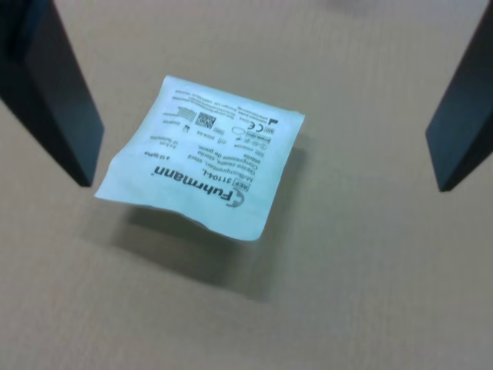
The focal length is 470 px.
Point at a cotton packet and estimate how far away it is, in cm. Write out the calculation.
Pixel: (206, 156)
Edges: (133, 135), (279, 179)
Span in the image = √((279 - 133)² + (179 - 135)²) = 152 px
Actual span ≈ 7.0 cm
Distance from the camera = focal length × actual span / span in the image = 470 × 7.0 / 152 = 21.6 cm
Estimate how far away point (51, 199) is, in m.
0.223
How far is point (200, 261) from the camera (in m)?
0.214
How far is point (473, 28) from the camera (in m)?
0.337
